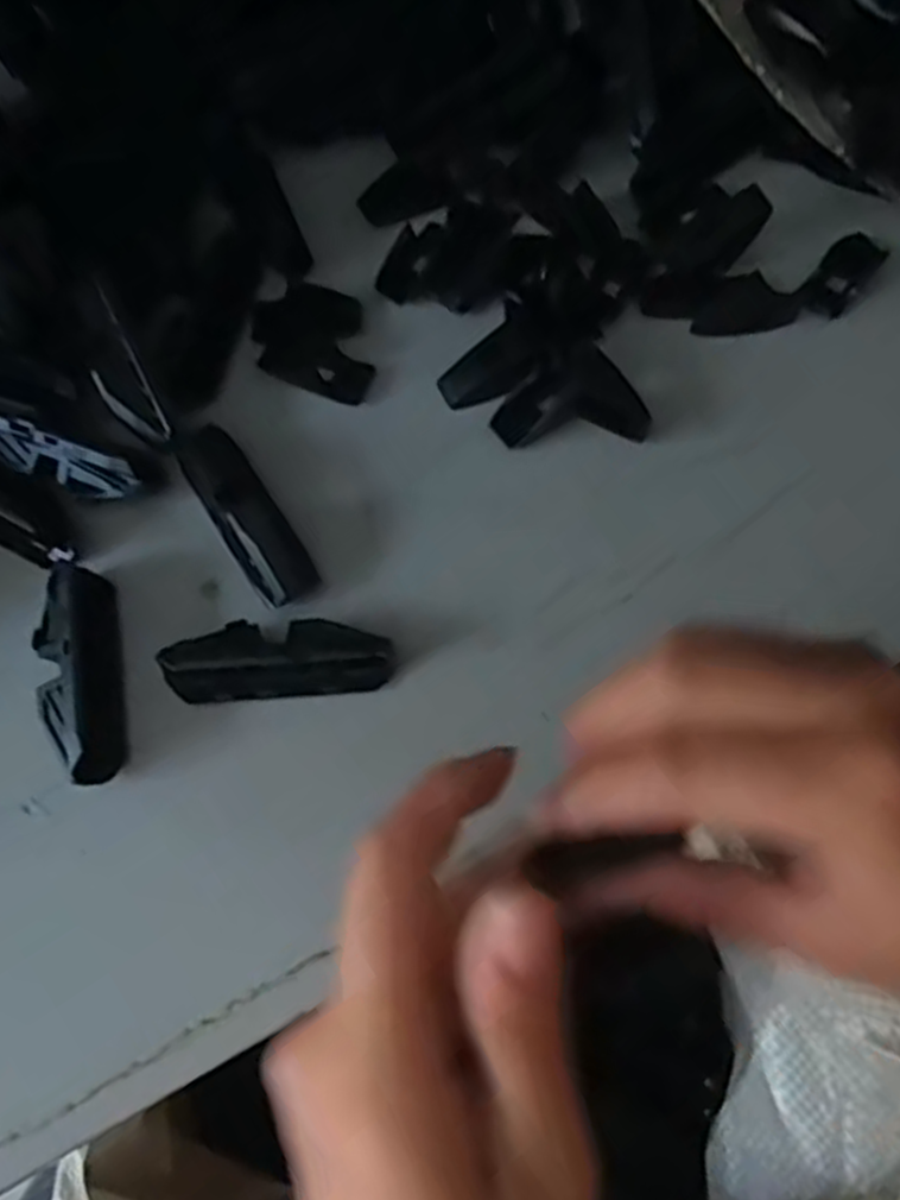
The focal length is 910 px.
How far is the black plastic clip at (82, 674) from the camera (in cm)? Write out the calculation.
Edge pixels: (70, 561), (88, 786)
Real span: about 7.1 cm
Apparent span = sqrt((88 - 70)^2 + (786 - 561)^2) = 226 px
Depth = focal length * real span / apparent span = 910 * 7.1 / 226 = 28.6 cm
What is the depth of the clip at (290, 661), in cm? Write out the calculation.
Edge pixels: (159, 667), (395, 650)
Real span: about 7.6 cm
Apparent span = sqrt((395 - 159)^2 + (667 - 650)^2) = 237 px
Depth = focal length * real span / apparent span = 910 * 7.6 / 237 = 29.2 cm
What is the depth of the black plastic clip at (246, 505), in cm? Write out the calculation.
Edge pixels: (191, 429), (298, 601)
Real span: about 7.0 cm
Apparent span = sqrt((298 - 191)^2 + (601 - 429)^2) = 203 px
Depth = focal length * real span / apparent span = 910 * 7.0 / 203 = 31.4 cm
